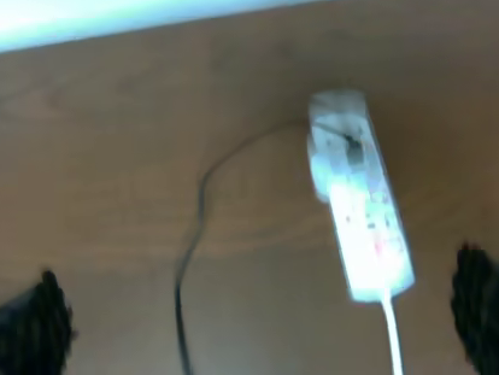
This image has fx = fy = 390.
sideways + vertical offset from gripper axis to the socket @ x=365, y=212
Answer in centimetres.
right 12.3 cm, then down 15.2 cm
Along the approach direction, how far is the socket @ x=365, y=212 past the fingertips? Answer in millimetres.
about 275 mm
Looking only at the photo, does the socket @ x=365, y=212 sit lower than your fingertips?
no
